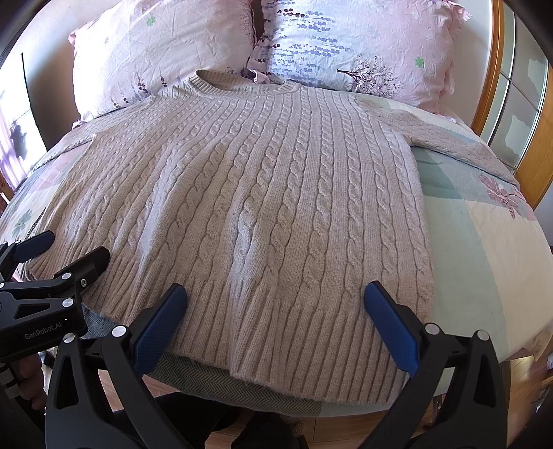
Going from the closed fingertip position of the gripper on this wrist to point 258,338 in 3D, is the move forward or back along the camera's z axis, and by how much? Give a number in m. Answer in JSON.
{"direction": "back", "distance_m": 0.038}

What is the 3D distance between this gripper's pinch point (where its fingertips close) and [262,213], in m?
0.05

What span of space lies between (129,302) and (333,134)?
0.813ft

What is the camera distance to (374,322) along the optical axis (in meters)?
0.09

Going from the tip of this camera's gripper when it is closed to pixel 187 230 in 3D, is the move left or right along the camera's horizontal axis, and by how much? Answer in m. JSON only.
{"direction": "left", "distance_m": 0.059}

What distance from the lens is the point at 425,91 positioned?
28.6 centimetres

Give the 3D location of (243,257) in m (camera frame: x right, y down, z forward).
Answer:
(-0.018, 0.018, 0.121)

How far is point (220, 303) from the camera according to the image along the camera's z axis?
0.351ft

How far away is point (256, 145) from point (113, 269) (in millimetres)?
170

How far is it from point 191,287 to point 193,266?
1.3 cm

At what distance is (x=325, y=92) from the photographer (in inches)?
12.70

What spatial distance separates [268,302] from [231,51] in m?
0.43

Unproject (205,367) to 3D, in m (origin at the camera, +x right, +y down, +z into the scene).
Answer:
(-0.036, 0.073, 0.088)

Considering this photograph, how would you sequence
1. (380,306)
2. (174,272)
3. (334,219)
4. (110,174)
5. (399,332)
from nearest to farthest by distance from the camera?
(399,332)
(380,306)
(174,272)
(334,219)
(110,174)

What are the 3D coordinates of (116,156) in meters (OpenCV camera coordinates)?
(-0.197, -0.087, 0.200)

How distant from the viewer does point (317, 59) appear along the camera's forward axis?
0.30 meters

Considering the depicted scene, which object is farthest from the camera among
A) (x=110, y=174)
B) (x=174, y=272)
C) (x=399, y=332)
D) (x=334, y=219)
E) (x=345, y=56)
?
(x=345, y=56)

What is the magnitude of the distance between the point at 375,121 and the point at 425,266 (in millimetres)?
227

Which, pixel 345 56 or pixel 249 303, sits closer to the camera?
pixel 249 303

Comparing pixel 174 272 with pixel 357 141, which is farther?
pixel 357 141

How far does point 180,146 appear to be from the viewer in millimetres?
201

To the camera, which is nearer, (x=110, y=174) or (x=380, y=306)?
(x=380, y=306)

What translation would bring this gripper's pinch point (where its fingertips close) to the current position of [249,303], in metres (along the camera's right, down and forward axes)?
(-0.014, 0.003, -0.027)

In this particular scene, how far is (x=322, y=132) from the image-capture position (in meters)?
0.22

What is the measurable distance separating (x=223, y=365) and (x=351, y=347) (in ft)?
0.22

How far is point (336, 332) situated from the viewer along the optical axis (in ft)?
0.32

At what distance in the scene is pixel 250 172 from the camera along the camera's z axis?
173 mm
